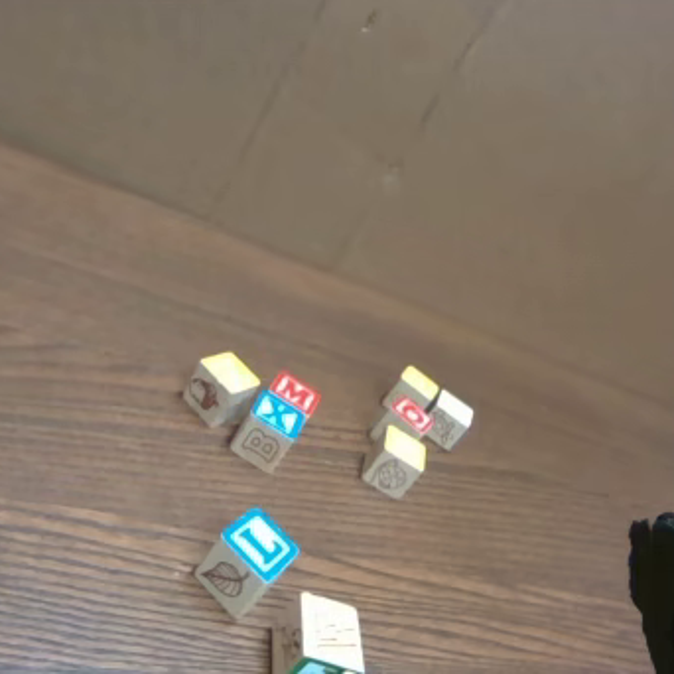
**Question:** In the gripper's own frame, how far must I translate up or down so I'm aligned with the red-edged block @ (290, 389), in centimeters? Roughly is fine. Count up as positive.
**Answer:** -14

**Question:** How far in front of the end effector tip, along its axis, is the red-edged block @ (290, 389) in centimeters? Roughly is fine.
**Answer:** 27

